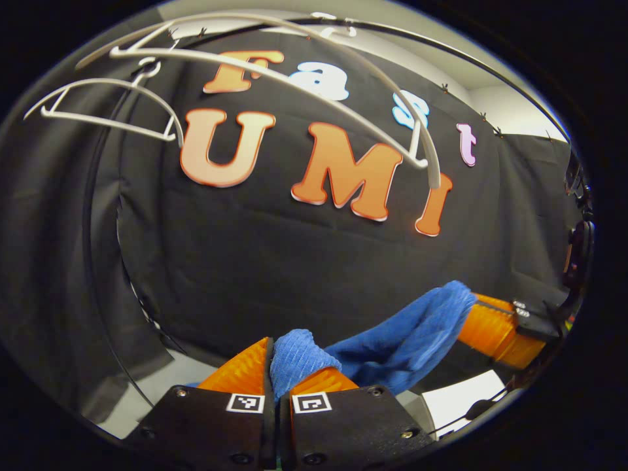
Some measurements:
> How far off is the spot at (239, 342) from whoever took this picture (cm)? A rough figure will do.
About 64 cm.
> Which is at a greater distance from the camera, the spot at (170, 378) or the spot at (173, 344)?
The spot at (173, 344).
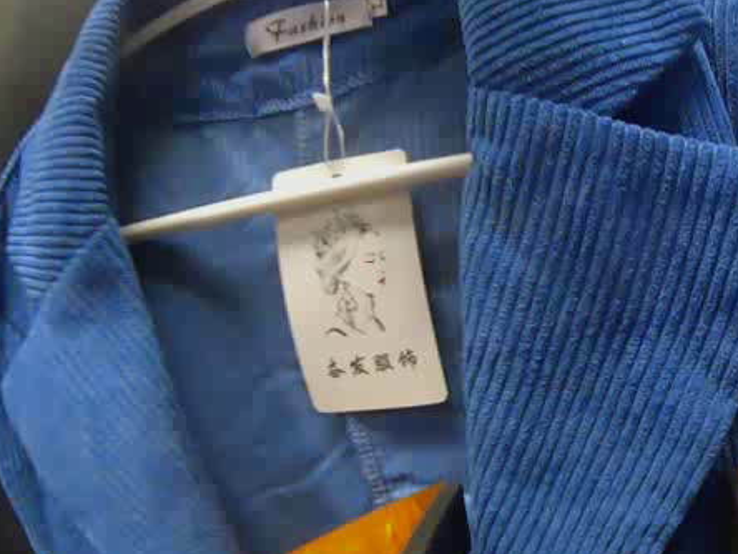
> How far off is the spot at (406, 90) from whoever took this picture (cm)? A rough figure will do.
About 19 cm.
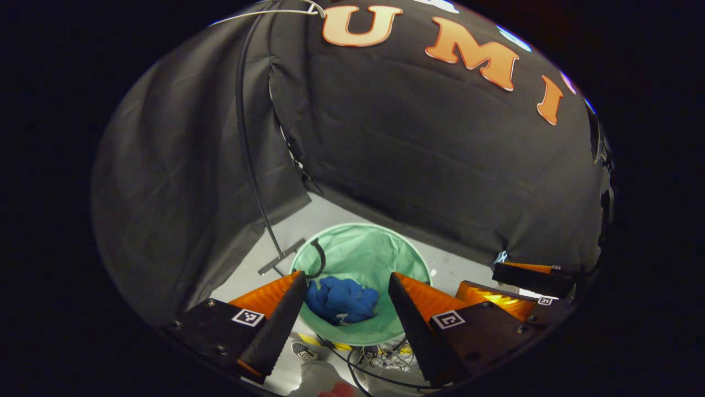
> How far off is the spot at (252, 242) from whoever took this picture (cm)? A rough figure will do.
About 72 cm.
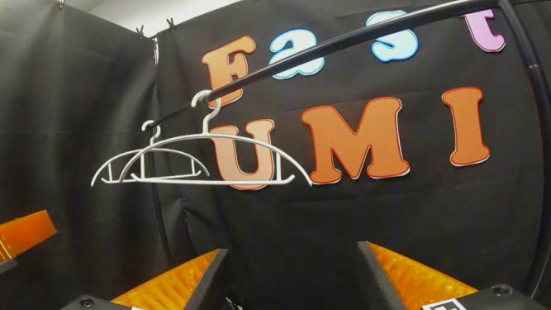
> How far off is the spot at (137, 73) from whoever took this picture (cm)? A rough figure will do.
About 130 cm.
